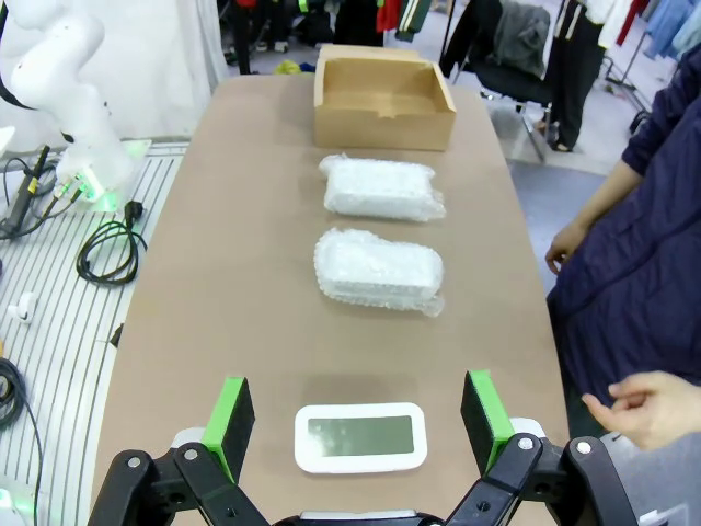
| deeper object, point <209, 43> vs point <549, 113> | point <549, 113> |
| point <352, 445> camera depth (centimetres) | 38.2 |
| far object point <175, 411> vs point <310, 194> | point <310, 194> |
| point <263, 510> depth estimate (centimetres) | 37.7 |
